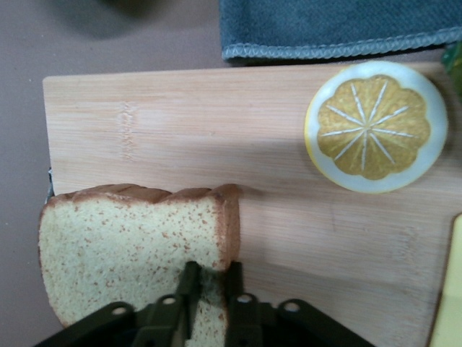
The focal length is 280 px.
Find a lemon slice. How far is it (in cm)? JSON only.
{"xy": [376, 124], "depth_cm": 12.4}
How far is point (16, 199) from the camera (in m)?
0.233
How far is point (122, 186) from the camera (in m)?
0.174
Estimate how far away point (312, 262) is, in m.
0.148
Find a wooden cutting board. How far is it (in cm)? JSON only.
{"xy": [362, 256], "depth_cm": 13.9}
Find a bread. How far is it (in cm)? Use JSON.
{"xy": [116, 242], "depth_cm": 16.5}
